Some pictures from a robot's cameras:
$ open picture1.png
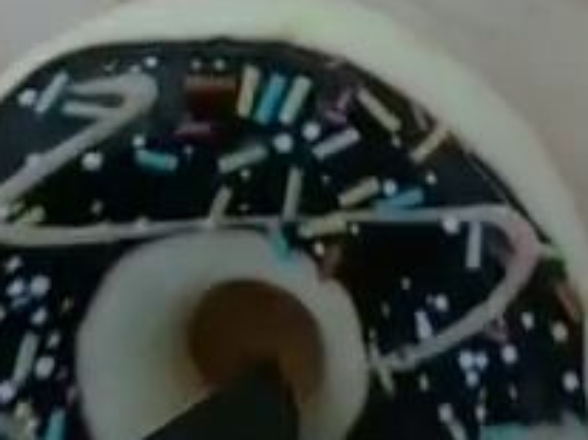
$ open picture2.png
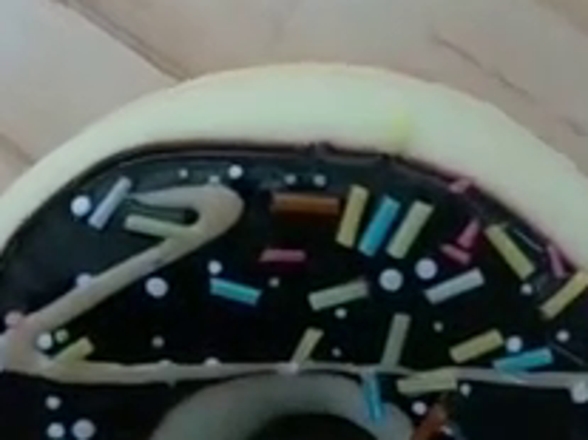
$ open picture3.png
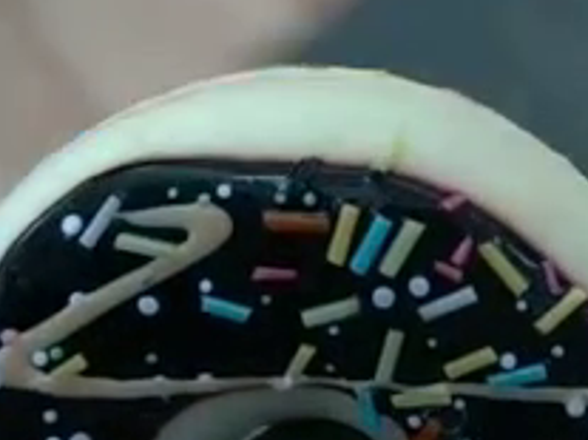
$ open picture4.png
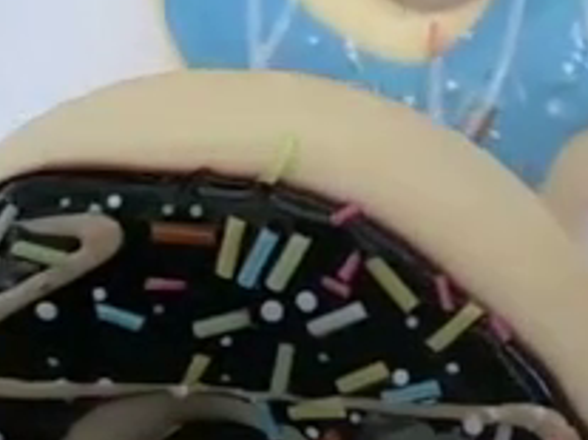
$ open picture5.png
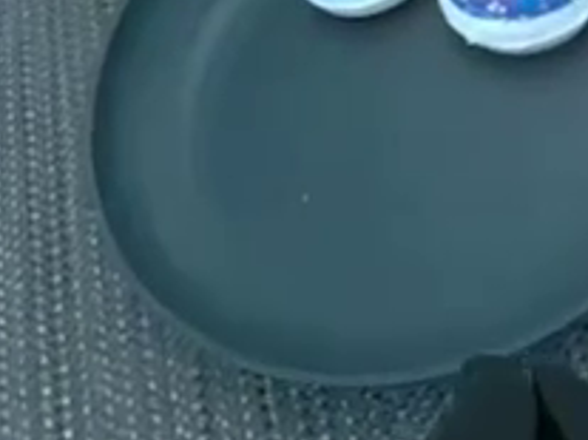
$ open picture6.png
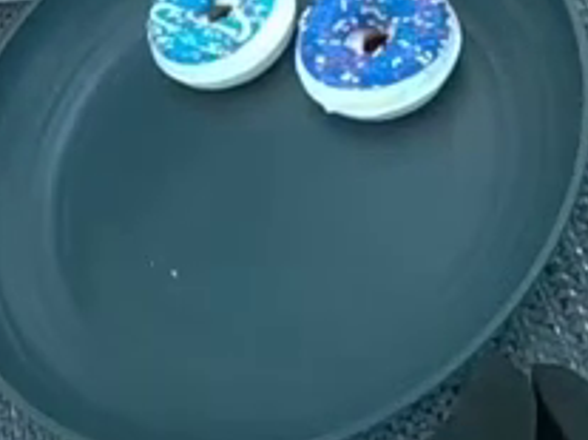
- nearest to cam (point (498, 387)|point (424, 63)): point (498, 387)
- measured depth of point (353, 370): 24.5 cm
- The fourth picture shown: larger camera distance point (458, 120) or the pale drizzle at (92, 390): point (458, 120)
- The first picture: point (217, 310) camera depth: 10.3 cm
